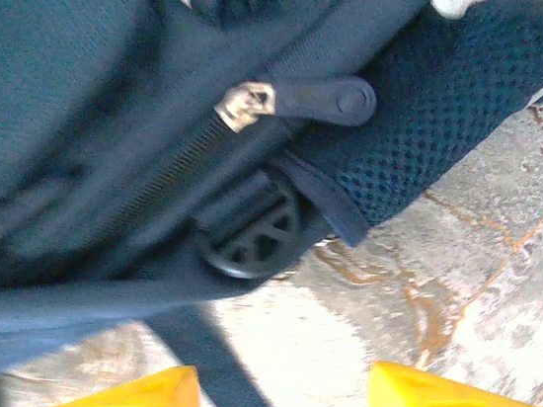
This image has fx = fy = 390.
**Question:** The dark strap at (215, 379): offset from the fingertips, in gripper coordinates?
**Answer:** Left: 3.3 cm / down: 7.1 cm / forward: 6.9 cm

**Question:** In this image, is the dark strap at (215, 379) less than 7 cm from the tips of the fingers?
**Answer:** No

